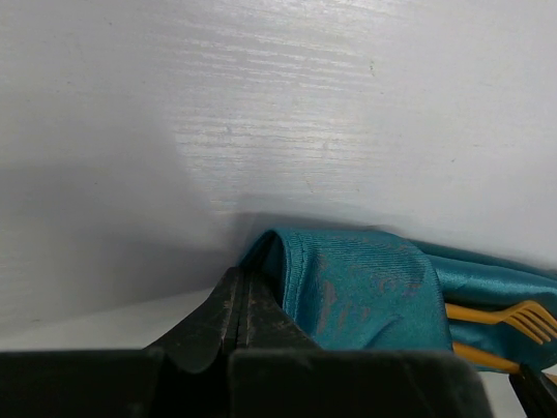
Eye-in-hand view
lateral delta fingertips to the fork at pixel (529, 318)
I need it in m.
right: 0.154 m

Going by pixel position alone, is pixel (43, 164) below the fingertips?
no

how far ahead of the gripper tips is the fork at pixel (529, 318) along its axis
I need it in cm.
roughly 2.0 cm

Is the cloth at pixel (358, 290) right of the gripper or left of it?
right

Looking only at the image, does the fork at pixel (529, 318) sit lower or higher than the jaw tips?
lower

